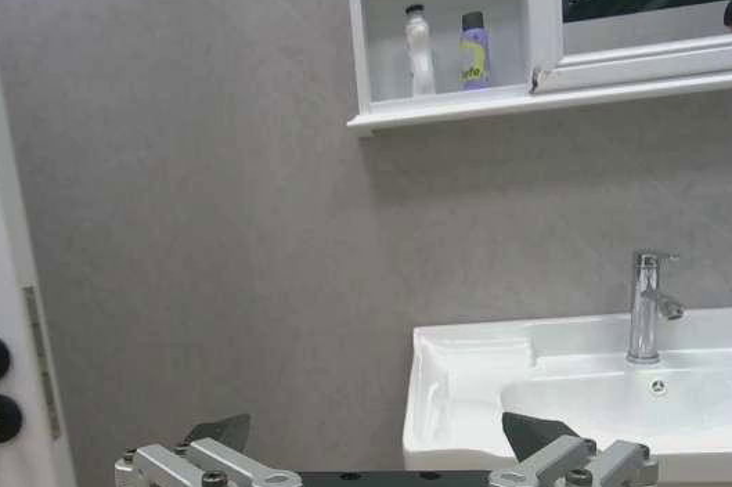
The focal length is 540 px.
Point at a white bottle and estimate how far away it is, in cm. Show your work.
Location: (419, 51)
Edges: (413, 4), (425, 93)
Size in the image = √((425 − 413)² + (93 − 4)²) = 90 px
Real size ≈ 14.0 cm
Distance from the camera = focal length × real size / size in the image = 540 × 14.0 / 90 = 84.0 cm
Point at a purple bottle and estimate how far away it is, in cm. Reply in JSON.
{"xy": [473, 51], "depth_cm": 81.7}
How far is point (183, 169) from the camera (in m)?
0.989
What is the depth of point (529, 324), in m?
0.944
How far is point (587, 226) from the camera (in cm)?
91.3
